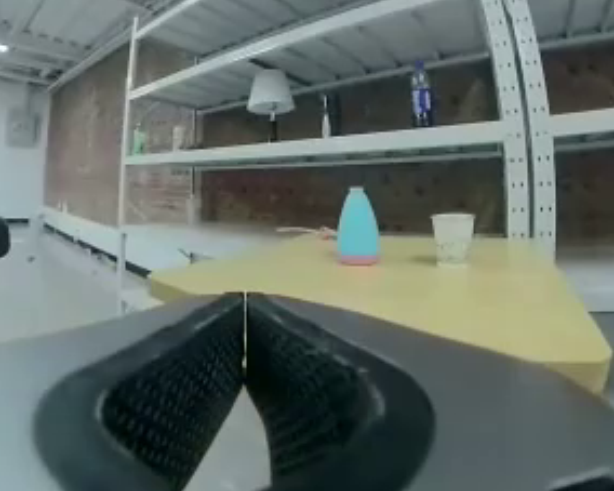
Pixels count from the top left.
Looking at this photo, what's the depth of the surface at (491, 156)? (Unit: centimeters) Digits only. 127
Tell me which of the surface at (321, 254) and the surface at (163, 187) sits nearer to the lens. surface at (321, 254)
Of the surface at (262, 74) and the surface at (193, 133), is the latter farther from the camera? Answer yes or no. yes
